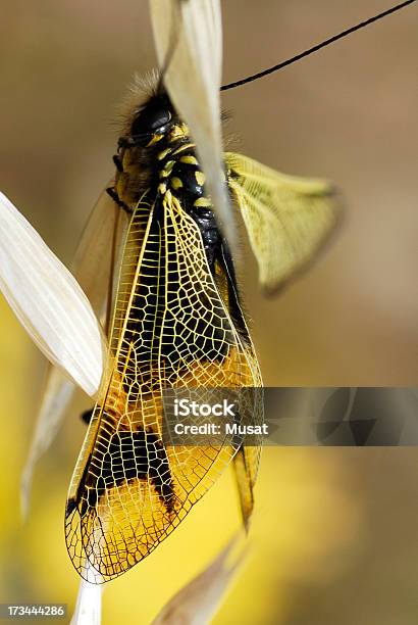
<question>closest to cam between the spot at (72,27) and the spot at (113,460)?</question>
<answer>The spot at (113,460)</answer>
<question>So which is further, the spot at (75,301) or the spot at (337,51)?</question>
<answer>The spot at (337,51)</answer>
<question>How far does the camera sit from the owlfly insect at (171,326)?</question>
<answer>6.3 centimeters</answer>
